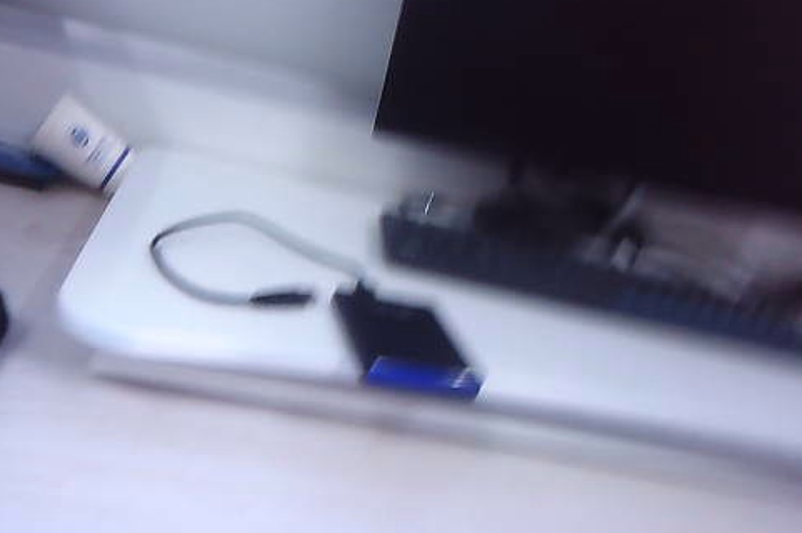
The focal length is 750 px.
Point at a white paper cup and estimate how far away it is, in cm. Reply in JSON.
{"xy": [84, 139], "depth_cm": 78.5}
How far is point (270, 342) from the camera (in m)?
0.485
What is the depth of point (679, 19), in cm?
74.1
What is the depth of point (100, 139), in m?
0.794
